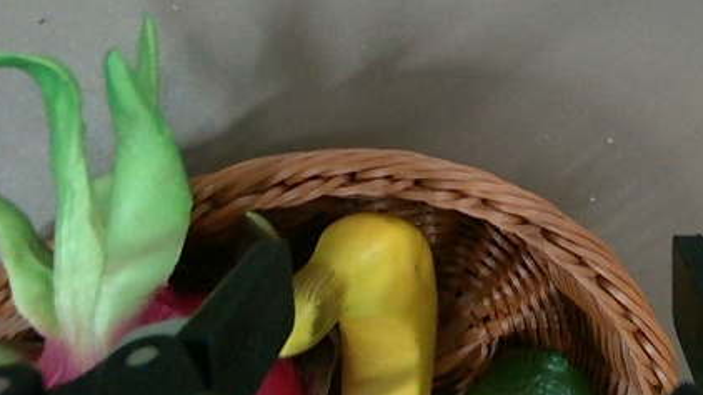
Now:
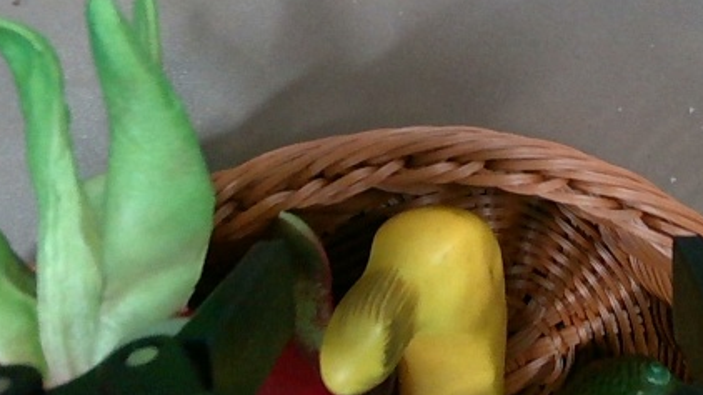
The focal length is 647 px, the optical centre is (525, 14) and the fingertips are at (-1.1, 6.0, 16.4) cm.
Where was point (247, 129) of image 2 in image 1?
[229, 136]
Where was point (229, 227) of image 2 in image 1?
[204, 221]
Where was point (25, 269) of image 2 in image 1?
[43, 245]
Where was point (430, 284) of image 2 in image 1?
[358, 275]
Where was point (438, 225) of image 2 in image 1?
[370, 229]
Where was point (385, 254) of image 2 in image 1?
[324, 250]
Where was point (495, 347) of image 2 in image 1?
[422, 332]
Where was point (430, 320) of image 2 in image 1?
[358, 304]
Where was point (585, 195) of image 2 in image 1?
[496, 212]
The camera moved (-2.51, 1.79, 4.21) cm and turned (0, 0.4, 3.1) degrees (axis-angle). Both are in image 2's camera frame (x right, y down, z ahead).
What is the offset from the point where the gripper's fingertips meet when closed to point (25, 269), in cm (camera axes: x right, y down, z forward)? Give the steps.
Same point in image 1: (43, 245)
Lens distortion: small
Without the rotation = (43, 245) rotated by (0, -0.4, -3.1) degrees = (49, 272)
Shift in x = 49 - 25 = 24 px
Pixels from centre = 49 - 525 = -476 px
Depth = (focal length · move right - pixels from centre · move ahead) / shift = (647 · (-2.51) - (-476) · 4.21) / 24 = (-1623.97 - (-2003.96)) / 24 = 379.99 / 24 = 15.8 cm
Right of the camera = (x - centre x) · depth / focal length = (25 - 525) · 15.8 / 647 = -12.2 cm
Down from the camera = (y - centre y) · depth / focal length = (269 - 14) · 15.8 / 647 = 6.2 cm
From the fingertips = (right, down, depth) - fingertips = (-12.2, 6.2, 15.8) - (-1.1, 6.0, 16.4) = (-11.1, 0.2, -0.6) cm
Between the fingers? no
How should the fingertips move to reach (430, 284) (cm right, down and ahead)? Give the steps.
Same point in image 1: (358, 275)
Lens distortion: small
Without the rotation = (358, 275) rotated by (0, -0.4, -3.1) degrees = (368, 284)
Shift in x = 368 - 430 = -62 px
Pixels from centre = 368 - 525 = -157 px
Depth = (focal length · move right - pixels from centre · move ahead) / shift = (647 · (-2.51) - (-157) · 4.21) / (-62) = (-1623.97 - (-660.97)) / (-62) = -963 / (-62) = 15.5 cm
Right of the camera = (x - centre x) · depth / focal length = (430 - 525) · 15.5 / 647 = -2.3 cm
Down from the camera = (y - centre y) · depth / focal length = (284 - 14) · 15.5 / 647 = 6.5 cm
From the fingertips = (right, down, depth) - fingertips = (-2.3, 6.5, 15.5) - (-1.1, 6.0, 16.4) = (-1.2, 0.5, -0.9) cm
Between the fingers? yes
